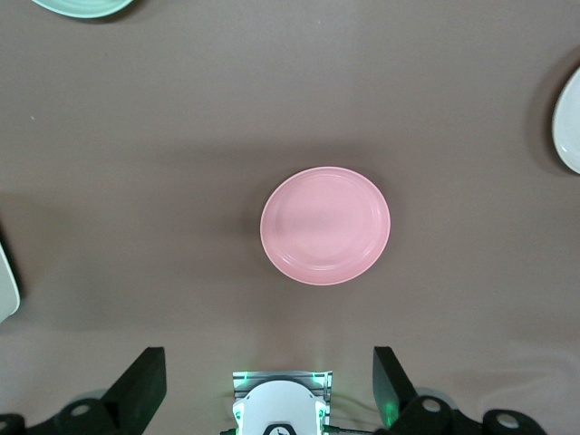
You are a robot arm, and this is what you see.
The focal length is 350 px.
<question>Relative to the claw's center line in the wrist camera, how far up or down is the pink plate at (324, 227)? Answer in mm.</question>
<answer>Around 19 millimeters up, I think.</answer>
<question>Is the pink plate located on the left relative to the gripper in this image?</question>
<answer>No.</answer>
